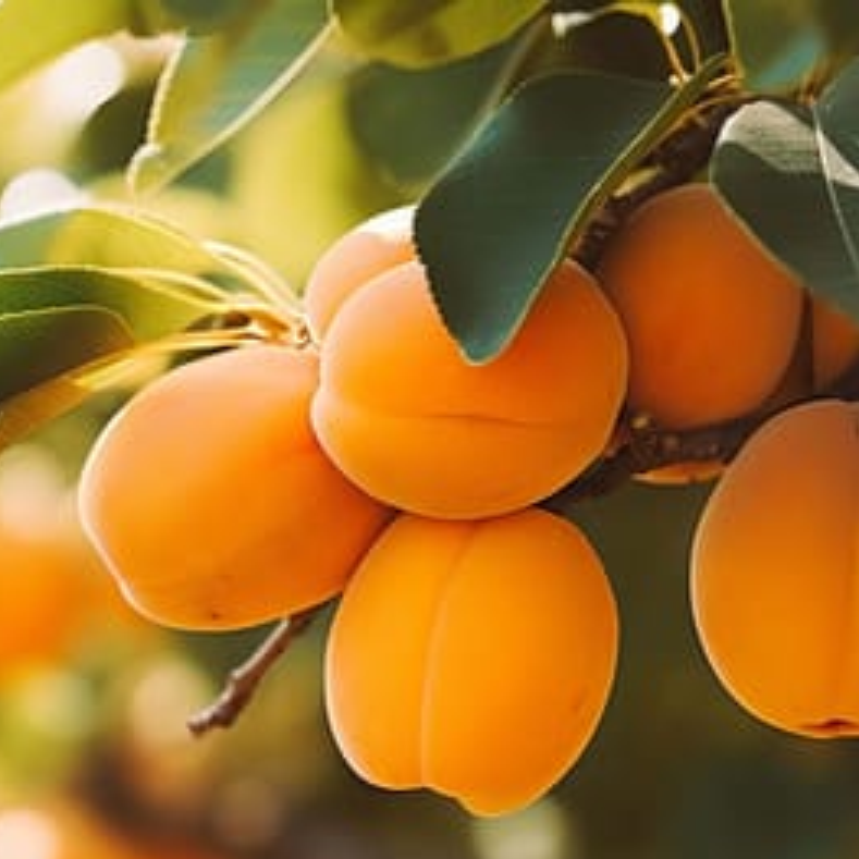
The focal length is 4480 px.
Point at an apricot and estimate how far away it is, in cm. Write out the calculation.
Location: (831, 569)
Endpoints: (821, 736), (841, 403)
Size in pixels = √((841 − 821)² + (736 − 403)²) = 334 px
True size ≈ 5.1 cm
Depth = focal length × true size / size in pixels = 4480 × 5.1 / 334 = 68.4 cm
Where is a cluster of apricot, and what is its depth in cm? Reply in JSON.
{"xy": [478, 478], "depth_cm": 68.7}
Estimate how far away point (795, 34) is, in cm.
68.7
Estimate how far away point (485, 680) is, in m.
0.695
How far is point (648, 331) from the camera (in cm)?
70.3
